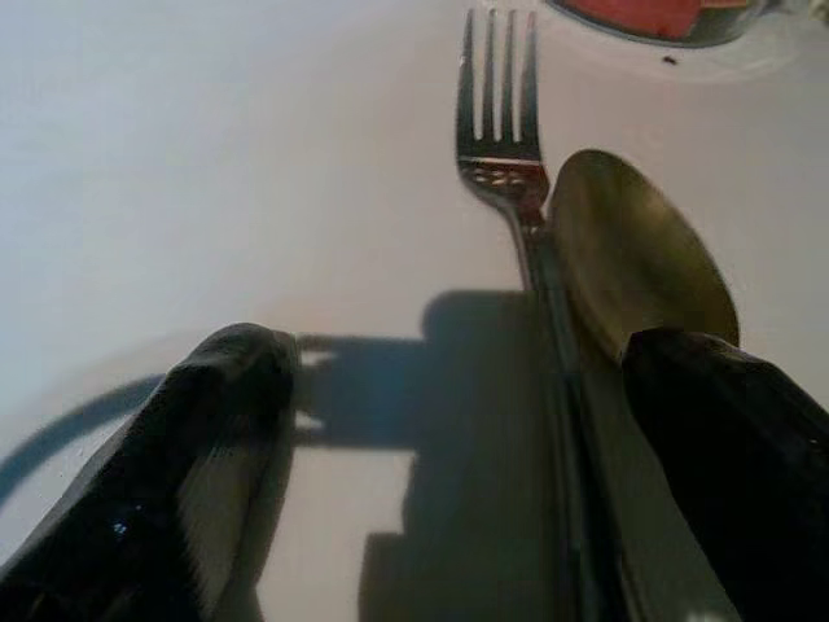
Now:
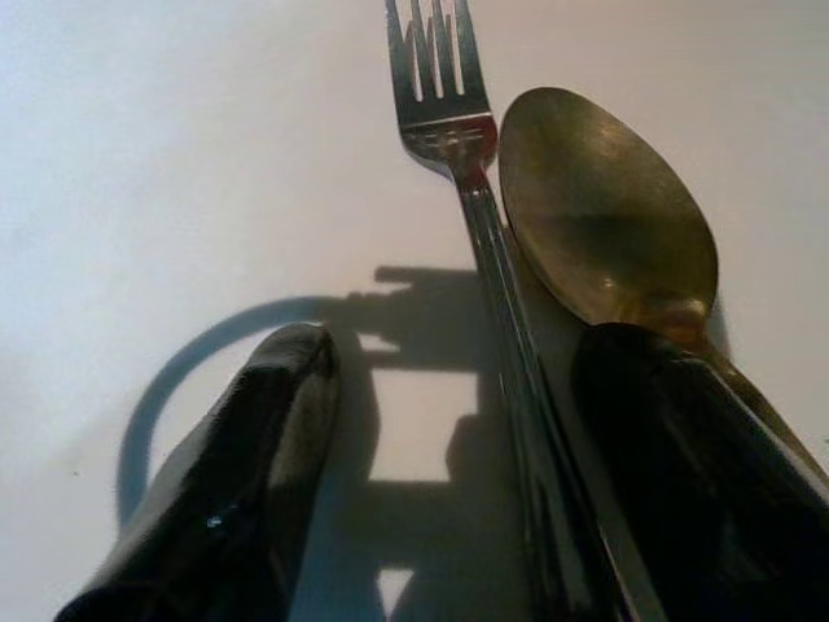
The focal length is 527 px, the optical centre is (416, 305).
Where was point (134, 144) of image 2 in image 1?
[217, 124]
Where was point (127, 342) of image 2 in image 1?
[197, 301]
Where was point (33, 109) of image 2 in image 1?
[119, 74]
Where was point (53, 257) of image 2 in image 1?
[128, 209]
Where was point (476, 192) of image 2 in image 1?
[529, 229]
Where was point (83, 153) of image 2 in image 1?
[166, 122]
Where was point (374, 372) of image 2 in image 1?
moved
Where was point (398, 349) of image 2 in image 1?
moved
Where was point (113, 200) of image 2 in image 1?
[192, 169]
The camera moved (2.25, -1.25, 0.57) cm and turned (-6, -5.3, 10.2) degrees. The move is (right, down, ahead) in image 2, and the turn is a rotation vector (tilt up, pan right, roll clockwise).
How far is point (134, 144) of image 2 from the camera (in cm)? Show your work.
In image 1: (217, 124)
Lens distortion: small
Without the rotation = (217, 124) rotated by (6, 5.3, -10.2) degrees = (231, 102)
Shift in x = 231 - 134 = 97 px
Pixels from centre = 231 - 416 = -185 px
Depth = (focal length · move right - pixels from centre · move ahead) / shift = (527 · 2.25 - (-185) · 0.57) / 97 = (1185.75 - (-105.45)) / 97 = 1291.2 / 97 = 13.3 cm
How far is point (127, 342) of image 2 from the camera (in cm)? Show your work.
In image 1: (197, 301)
Lens distortion: small
Without the rotation = (197, 301) rotated by (6, 5.3, -10.2) degrees = (249, 280)
Shift in x = 249 - 127 = 122 px
Pixels from centre = 249 - 416 = -167 px
Depth = (focal length · move right - pixels from centre · move ahead) / shift = (527 · 2.25 - (-167) · 0.57) / 122 = (1185.75 - (-95.19)) / 122 = 1280.94 / 122 = 10.5 cm
